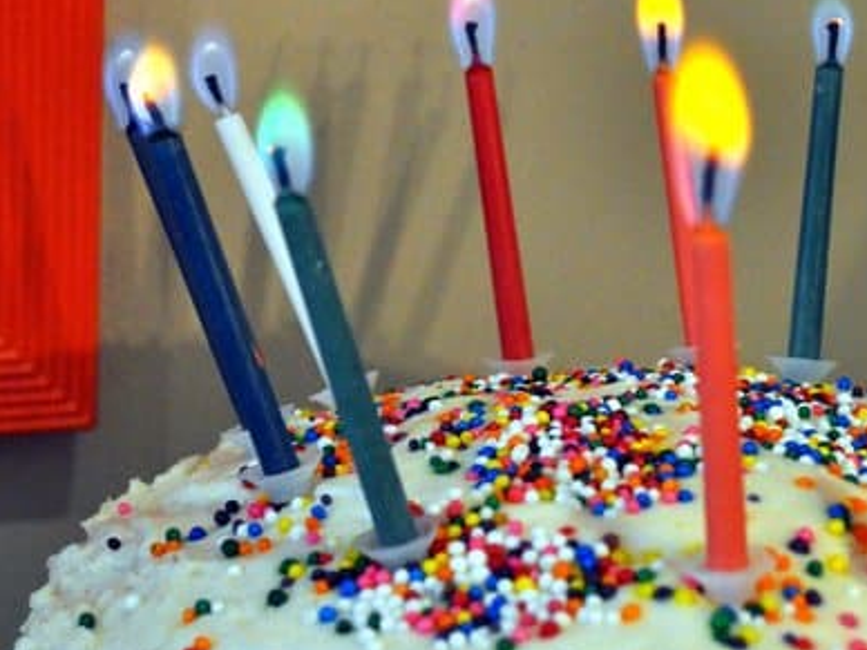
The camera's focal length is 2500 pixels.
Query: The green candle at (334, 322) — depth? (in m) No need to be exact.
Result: 0.36
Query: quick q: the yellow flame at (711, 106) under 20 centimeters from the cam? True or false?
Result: False.
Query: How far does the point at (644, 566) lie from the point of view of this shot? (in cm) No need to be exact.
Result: 37
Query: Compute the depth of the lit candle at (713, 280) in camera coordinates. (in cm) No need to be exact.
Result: 33
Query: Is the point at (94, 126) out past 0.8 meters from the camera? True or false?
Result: False.
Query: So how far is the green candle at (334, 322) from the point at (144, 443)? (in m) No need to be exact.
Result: 0.17
